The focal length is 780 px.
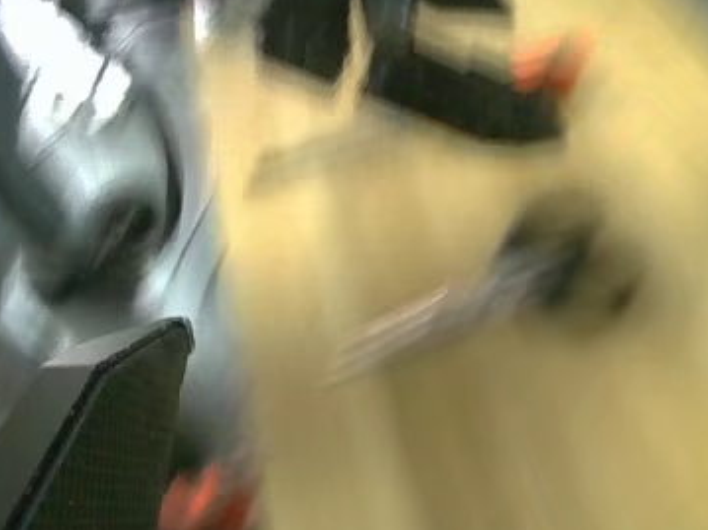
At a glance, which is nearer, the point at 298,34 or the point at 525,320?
the point at 298,34

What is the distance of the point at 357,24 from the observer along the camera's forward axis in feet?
0.811

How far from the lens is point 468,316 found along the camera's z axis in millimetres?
321

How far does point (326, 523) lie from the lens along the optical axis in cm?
27.9

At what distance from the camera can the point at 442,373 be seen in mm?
307

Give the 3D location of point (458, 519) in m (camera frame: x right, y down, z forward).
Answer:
(0.037, 0.091, 0.274)

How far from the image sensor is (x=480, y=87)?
0.256 meters

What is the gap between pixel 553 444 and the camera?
0.284 m

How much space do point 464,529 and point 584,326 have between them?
96mm

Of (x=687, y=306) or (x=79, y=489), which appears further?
(x=687, y=306)

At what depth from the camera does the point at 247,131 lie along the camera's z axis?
16.09 inches

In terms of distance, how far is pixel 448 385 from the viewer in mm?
304

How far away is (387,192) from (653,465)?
0.171m

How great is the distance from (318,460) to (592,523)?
0.334 ft

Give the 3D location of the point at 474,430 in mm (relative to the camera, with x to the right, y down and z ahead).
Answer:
(46, 63, 292)

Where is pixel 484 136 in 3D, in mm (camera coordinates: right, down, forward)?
(44, -43, 262)

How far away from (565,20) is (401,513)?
0.294 metres

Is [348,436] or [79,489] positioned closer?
[79,489]

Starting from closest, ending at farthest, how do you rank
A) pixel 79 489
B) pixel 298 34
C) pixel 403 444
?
pixel 79 489 → pixel 298 34 → pixel 403 444

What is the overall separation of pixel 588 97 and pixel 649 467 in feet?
0.653

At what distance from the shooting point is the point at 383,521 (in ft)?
0.909

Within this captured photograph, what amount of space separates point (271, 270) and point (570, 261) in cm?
13.2

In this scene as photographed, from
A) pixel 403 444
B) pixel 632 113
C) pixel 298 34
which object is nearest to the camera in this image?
pixel 298 34
